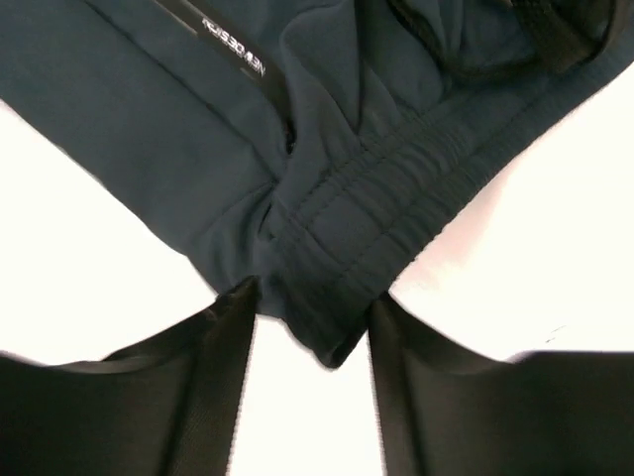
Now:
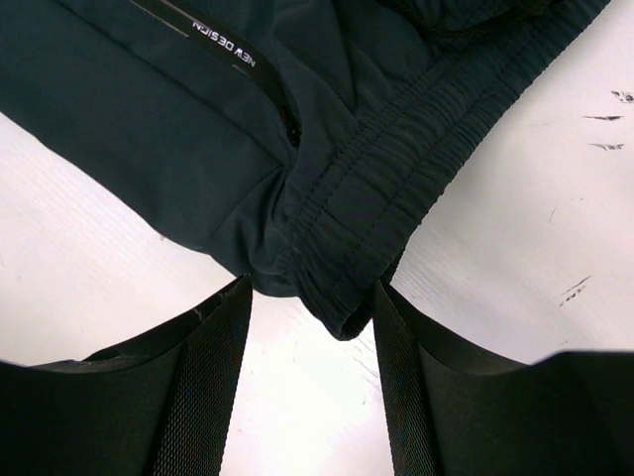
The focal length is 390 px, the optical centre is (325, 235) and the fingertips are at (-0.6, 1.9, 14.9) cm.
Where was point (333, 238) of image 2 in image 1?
[314, 264]
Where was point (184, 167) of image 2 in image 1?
[177, 163]
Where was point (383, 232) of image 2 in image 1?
[372, 264]
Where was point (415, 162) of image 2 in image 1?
[415, 194]
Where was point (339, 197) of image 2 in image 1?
[326, 219]
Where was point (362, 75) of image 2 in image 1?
[370, 96]
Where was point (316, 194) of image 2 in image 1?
[302, 213]
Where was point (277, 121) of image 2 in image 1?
[279, 132]
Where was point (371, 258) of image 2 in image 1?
[355, 292]
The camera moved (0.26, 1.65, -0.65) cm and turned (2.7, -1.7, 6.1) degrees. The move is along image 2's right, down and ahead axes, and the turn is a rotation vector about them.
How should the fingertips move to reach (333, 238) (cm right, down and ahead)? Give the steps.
Same point in image 1: (314, 264)
Lens distortion: small
Without the rotation = (314, 264) rotated by (-2.7, 1.7, -6.1) degrees = (330, 283)
Shift in y = 283 − 238 = 45 px
Pixels from centre = 283 − 235 = 48 px
Depth = (focal length × move down − pixels from centre × move ahead) ÷ shift = (390 × 1.65 − 48 × (-0.65)) ÷ 45 = (643.5 − (-31.2)) ÷ 45 = 674.7 ÷ 45 = 15.0 cm
Right of the camera = (x − centre x) × depth ÷ focal length = (333 − 325) × 15.0 ÷ 390 = 0.3 cm
Down from the camera = (y − centre y) × depth ÷ focal length = (238 − 235) × 15.0 ÷ 390 = 0.1 cm
From the fingertips = (right, down, depth) − fingertips = (0.3, 0.1, 15.0) − (-0.6, 1.9, 14.9) = (0.9, -1.8, 0.1) cm
Between the fingers? maybe
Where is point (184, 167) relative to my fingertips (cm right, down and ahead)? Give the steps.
Same point in image 1: (177, 163)
Lens distortion: small
Without the rotation = (177, 163) rotated by (-2.7, 1.7, -6.1) degrees = (185, 198)
Shift in y = 198 − 167 = 31 px
Pixels from centre = 198 − 235 = -37 px
Depth = (focal length × move down − pixels from centre × move ahead) ÷ shift = (390 × 1.65 − (-37) × (-0.65)) ÷ 31 = (643.5 − 24.05) ÷ 31 = 619.45 ÷ 31 = 20.0 cm
Right of the camera = (x − centre x) × depth ÷ focal length = (184 − 325) × 20.0 ÷ 390 = -7.2 cm
Down from the camera = (y − centre y) × depth ÷ focal length = (167 − 235) × 20.0 ÷ 390 = -3.5 cm
From the fingertips = (right, down, depth) − fingertips = (-7.2, -3.5, 20.0) − (-0.6, 1.9, 14.9) = (-6.6, -5.4, 5.1) cm
Between the fingers? no
